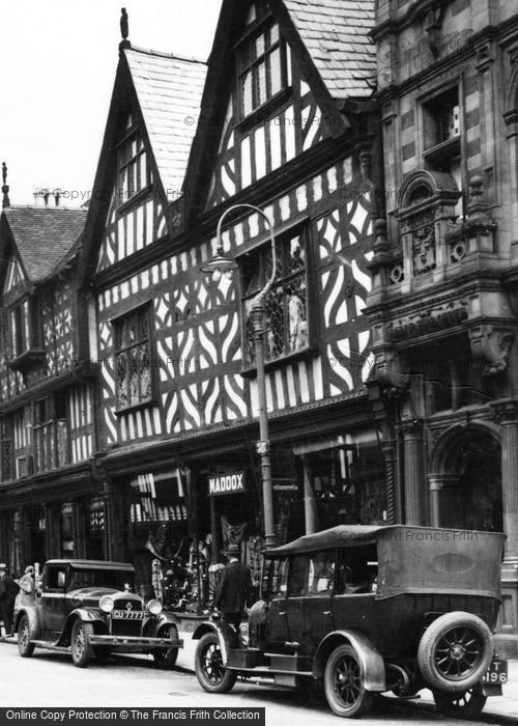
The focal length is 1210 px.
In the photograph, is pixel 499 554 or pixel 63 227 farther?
pixel 63 227

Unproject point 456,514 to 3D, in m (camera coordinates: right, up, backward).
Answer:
(2.86, -2.20, -17.48)

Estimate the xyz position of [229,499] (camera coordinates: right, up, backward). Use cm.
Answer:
(-59, -271, -2395)

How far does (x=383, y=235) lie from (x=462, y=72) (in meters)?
2.78

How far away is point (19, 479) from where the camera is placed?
117 feet

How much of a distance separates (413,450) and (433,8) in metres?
6.46

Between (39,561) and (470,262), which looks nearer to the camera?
(470,262)

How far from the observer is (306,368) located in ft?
68.5

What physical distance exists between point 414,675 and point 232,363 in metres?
13.0

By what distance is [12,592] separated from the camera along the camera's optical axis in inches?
939

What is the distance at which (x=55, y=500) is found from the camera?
33.3 m

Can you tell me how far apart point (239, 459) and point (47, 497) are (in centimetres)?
1189

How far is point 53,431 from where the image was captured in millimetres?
33375

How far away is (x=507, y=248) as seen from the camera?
635 inches

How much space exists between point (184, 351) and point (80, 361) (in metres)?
5.36

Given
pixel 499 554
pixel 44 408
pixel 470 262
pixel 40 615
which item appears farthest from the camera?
pixel 44 408

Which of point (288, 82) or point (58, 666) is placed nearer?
point (58, 666)

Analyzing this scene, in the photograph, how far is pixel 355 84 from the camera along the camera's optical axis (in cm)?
1981

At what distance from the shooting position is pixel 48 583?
63.1ft

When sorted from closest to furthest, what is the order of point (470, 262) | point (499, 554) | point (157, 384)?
point (499, 554)
point (470, 262)
point (157, 384)

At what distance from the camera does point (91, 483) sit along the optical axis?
3034 centimetres

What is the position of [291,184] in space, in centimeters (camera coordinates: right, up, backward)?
(58, 317, -2136)

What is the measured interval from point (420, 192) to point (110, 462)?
43.7 ft
